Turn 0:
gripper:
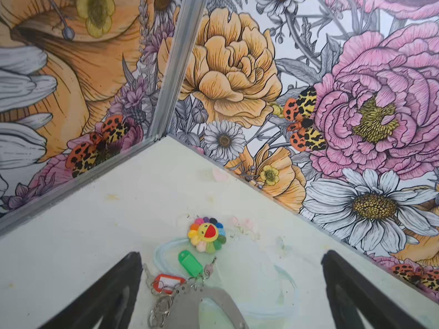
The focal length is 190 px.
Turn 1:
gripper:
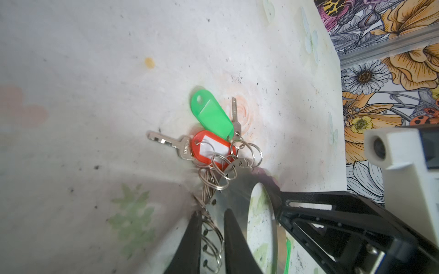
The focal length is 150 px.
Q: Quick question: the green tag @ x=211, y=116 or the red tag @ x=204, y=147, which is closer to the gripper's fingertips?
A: the red tag
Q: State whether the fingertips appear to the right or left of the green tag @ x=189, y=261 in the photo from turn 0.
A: right
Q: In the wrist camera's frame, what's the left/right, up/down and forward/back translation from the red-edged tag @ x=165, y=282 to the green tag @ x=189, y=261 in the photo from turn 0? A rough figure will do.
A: right 3 centimeters; up 1 centimeter; forward 4 centimeters
